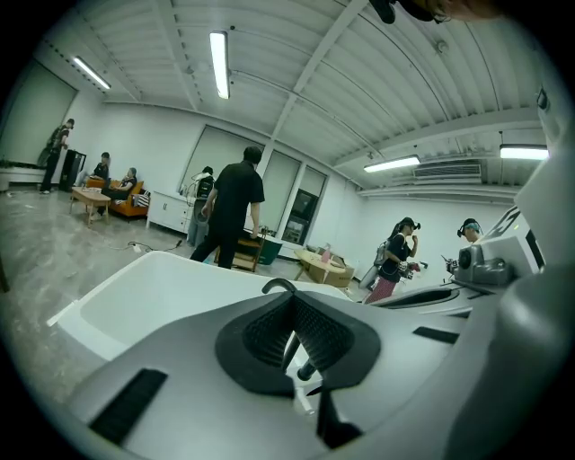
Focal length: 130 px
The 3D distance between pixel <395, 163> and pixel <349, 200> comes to 2.1m.
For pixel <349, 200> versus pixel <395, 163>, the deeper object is pixel <349, 200>.
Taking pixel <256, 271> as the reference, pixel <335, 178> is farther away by 1.4m.
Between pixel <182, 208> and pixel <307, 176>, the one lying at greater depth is pixel <307, 176>.
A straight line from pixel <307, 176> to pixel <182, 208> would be 3.0m long.
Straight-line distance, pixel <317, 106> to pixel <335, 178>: 2.3m.
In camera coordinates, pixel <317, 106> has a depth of 1.5m.
